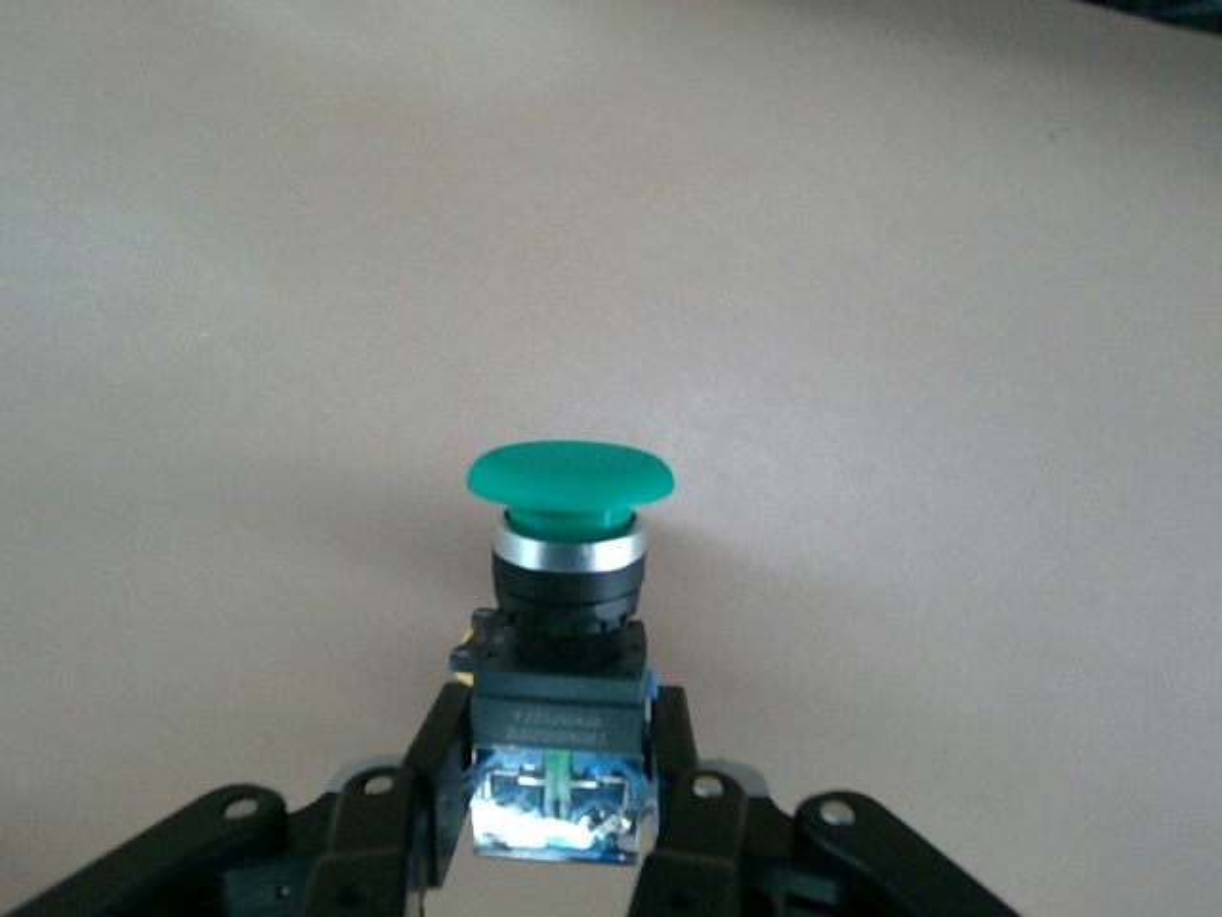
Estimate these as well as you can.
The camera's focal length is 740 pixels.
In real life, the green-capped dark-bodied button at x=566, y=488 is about 39 millimeters long.
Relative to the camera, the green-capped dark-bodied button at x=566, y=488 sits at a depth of 140 millimeters.
